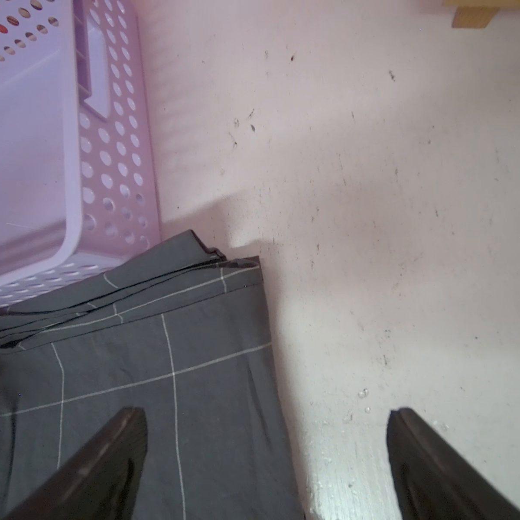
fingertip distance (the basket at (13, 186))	33.3 centimetres
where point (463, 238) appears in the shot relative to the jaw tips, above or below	above
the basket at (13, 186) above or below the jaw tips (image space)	above
